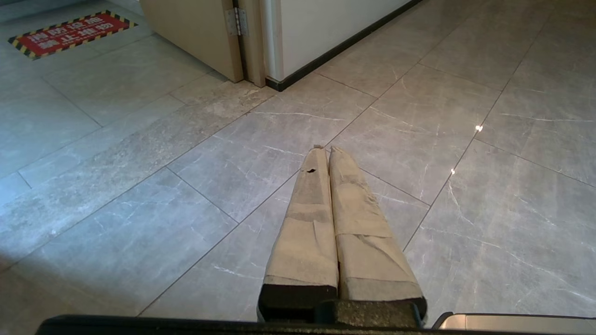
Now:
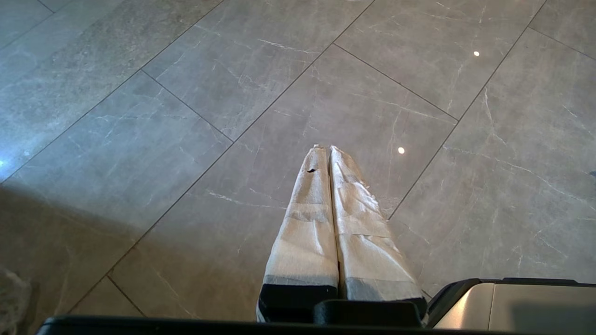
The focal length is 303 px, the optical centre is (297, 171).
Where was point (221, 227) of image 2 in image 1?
[223, 298]
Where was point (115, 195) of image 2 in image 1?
[127, 268]
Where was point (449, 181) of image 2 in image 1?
[429, 255]
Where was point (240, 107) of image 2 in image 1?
[246, 195]
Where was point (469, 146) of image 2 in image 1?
[442, 226]
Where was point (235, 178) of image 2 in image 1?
[238, 253]
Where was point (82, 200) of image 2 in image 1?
[95, 273]
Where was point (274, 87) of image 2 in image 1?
[275, 180]
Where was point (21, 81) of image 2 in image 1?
[64, 175]
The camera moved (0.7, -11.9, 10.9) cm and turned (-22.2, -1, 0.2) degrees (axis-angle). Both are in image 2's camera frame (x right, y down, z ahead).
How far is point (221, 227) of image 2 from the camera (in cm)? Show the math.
In image 1: (223, 298)
Lens distortion: small
Without the rotation = (223, 298) rotated by (22.2, 1, -0.2) degrees = (234, 174)
Disparity in y = 174 - 227 = -53 px
Pixels from centre = 174 - 171 = 3 px
Depth = (focal length · move down - pixels from centre · move ahead) / disparity = (303 · (-11.9) - 3 · 10.9) / (-53) = (-3605.7 - 32.7) / (-53) = -3638.4 / (-53) = 68.6 cm
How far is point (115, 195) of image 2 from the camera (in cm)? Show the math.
In image 1: (127, 268)
Lens distortion: small
Without the rotation = (127, 268) rotated by (22.2, 1, -0.2) degrees = (141, 148)
Disparity in y = 148 - 195 = -47 px
Pixels from centre = 148 - 171 = -23 px
Depth = (focal length · move down - pixels from centre · move ahead) / disparity = (303 · (-11.9) - (-23) · 10.9) / (-47) = (-3605.7 - (-250.7)) / (-47) = -3355 / (-47) = 71.4 cm
